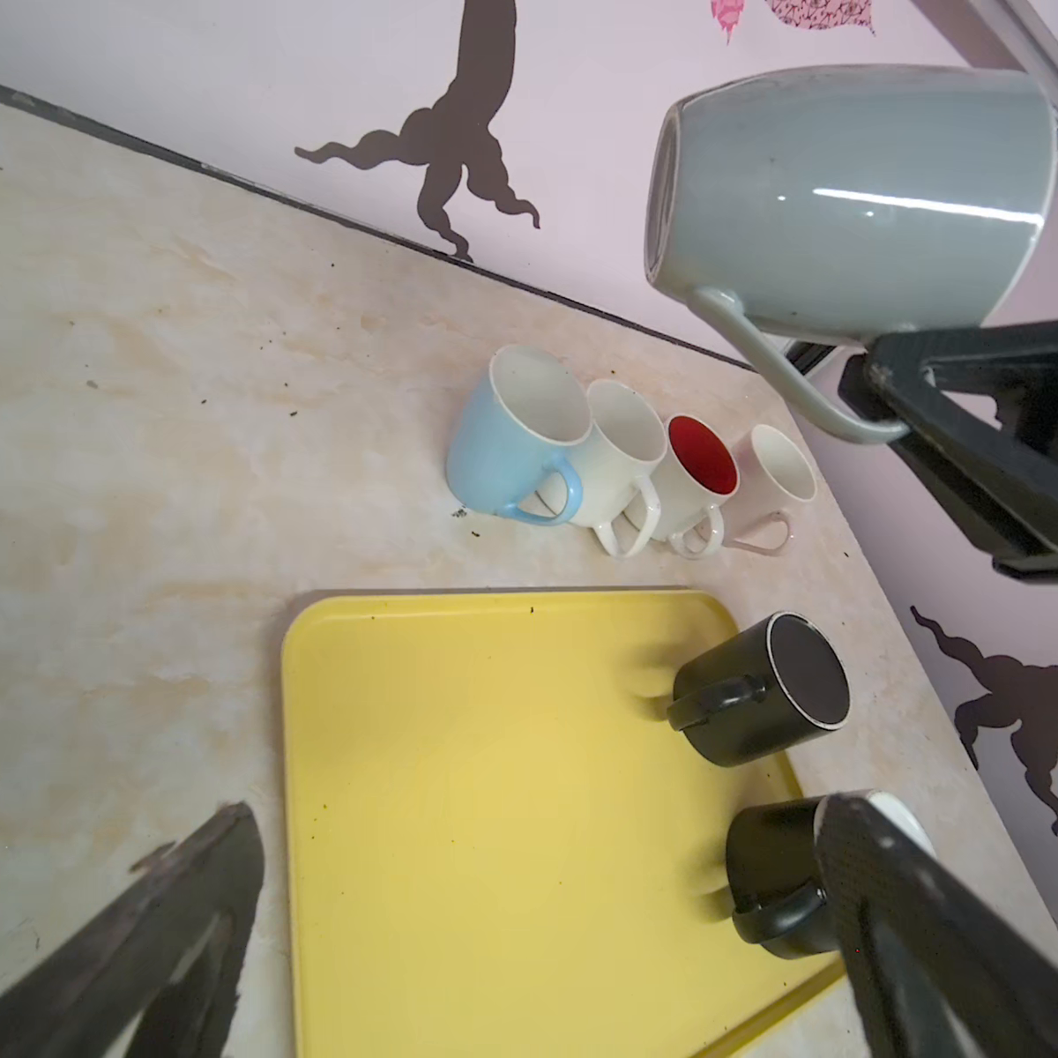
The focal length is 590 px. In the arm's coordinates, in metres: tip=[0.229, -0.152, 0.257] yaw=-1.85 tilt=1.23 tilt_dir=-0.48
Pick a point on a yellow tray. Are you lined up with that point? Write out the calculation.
Yellow tray: at (509, 817)
Where the gripper would land if lowered vertically: (262, 970)
Error right in the picture ≈ 0.119 m
Error up in the picture ≈ 0.072 m
Picture right, in the arm's axes = (cos(yaw), sin(yaw)) = (cos(-1.85), sin(-1.85)) = (-0.276, -0.961)
Picture up, in the arm's axes = (-sin(yaw), cos(yaw)) = (0.961, -0.276)
Move = error right × picture right + error up × picture up = 0.119 × (-0.276, -0.961) + 0.072 × (0.961, -0.276) = (0.036, -0.134) m
New position = tip + move = (0.229, -0.152) + (0.036, -0.134) = (0.265, -0.286) m
Length of the move = √(0.036² + (-0.134)²) = 0.139 m
Lined up (within 0.02 m)? 0.139 ≥ 0.02, so no
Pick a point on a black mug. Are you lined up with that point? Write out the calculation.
Black mug: at (762, 692)
Where the gripper would land if lowered vertically: (262, 970)
Error right in the picture ≈ 0.261 m
Error up in the picture ≈ 0.142 m
Picture right, in the arm's axes = (cos(yaw), sin(yaw)) = (cos(-1.85), sin(-1.85)) = (-0.276, -0.961)
Picture up, in the arm's axes = (-sin(yaw), cos(yaw)) = (0.961, -0.276)
Move = error right × picture right + error up × picture up = 0.261 × (-0.276, -0.961) + 0.142 × (0.961, -0.276) = (0.064, -0.290) m
New position = tip + move = (0.229, -0.152) + (0.064, -0.290) = (0.293, -0.442) m
Length of the move = √(0.064² + (-0.290)²) = 0.297 m
Lined up (within 0.02 m)? 0.297 ≥ 0.02, so no
